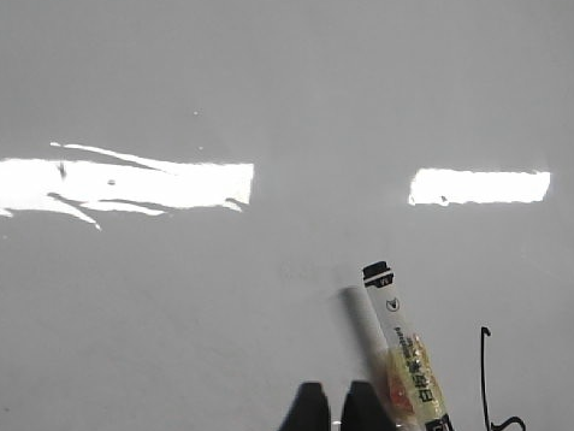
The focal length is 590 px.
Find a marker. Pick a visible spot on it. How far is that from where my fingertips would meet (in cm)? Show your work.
Where the fingertips would meet: pixel (336, 425), depth ≈ 11.6 cm
Marker: pixel (414, 389), depth ≈ 29.4 cm
Forward = object depth − fingertip depth = 29.4 − 11.6 = 17.8 cm
Right of the fingertips ≈ 3.8 cm
Down from the fingertips ≈ 3.3 cm
Straight-line distance = √(forward² + right² + down²) = √(17.8² + 3.8² + 3.3²) = 18.5 cm
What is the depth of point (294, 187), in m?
0.312
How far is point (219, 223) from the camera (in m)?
0.282
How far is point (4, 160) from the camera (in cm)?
23.6
